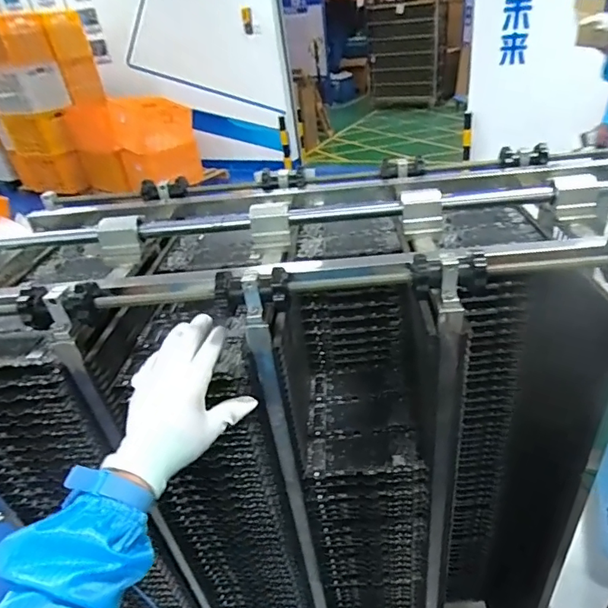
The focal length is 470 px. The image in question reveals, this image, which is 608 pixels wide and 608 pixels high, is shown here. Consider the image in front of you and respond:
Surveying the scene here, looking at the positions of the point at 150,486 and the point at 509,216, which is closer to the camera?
the point at 150,486

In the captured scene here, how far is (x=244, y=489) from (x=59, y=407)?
9.70 inches

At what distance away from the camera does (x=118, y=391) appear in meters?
0.56

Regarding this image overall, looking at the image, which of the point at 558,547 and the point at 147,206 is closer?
the point at 558,547

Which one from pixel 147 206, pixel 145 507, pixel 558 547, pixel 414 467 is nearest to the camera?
pixel 145 507

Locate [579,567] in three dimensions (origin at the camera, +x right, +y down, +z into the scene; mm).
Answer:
(904, 866, 1360)

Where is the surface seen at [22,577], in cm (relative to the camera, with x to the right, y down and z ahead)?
(-20.9, 20.7, 34.7)

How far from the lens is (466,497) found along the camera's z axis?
908 millimetres

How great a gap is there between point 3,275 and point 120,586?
20.23 inches

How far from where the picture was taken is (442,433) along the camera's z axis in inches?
21.63

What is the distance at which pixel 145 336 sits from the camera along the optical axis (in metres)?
0.64

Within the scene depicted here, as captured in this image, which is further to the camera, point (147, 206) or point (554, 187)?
point (147, 206)

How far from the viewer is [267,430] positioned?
1.847ft

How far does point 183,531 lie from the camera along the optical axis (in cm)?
67.4

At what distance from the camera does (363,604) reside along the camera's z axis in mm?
791

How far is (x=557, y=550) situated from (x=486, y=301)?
1.362ft

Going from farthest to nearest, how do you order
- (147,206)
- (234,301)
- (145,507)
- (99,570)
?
(147,206) > (234,301) > (145,507) > (99,570)

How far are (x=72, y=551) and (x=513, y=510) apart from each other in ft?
3.37

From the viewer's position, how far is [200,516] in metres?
0.65

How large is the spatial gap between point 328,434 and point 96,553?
35.1 cm

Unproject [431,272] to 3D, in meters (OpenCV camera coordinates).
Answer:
(0.129, -0.028, 0.472)

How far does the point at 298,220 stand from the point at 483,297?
0.967 feet

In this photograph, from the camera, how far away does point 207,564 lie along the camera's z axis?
72.0 centimetres
